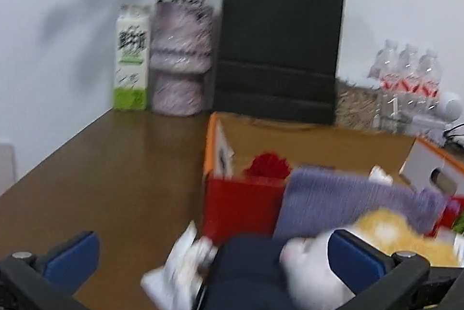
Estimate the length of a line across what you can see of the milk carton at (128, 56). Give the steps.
True span: about 7.2 cm
Opposite edges: (115, 56), (148, 58)
Span in pixels = sqrt((148 - 115)^2 + (58 - 56)^2) = 33 px
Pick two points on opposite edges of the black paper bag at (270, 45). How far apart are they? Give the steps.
True span: about 25.3 cm
Opposite edges: (218, 40), (338, 53)
Span in pixels = sqrt((338 - 218)^2 + (53 - 40)^2) = 121 px
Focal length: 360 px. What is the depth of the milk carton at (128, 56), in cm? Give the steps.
Distance from the camera = focal length * true span / span in pixels = 360 * 7.2 / 33 = 78.5 cm
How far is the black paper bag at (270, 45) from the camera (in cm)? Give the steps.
Distance from the camera = focal length * true span / span in pixels = 360 * 25.3 / 121 = 75.3 cm
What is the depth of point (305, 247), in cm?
23.0
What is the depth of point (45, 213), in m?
0.345
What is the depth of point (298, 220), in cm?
29.0
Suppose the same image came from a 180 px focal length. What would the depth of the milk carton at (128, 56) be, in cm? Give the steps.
Distance from the camera = focal length * true span / span in pixels = 180 * 7.2 / 33 = 39.3 cm
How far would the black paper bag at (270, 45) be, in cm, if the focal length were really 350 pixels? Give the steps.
Distance from the camera = focal length * true span / span in pixels = 350 * 25.3 / 121 = 73.2 cm
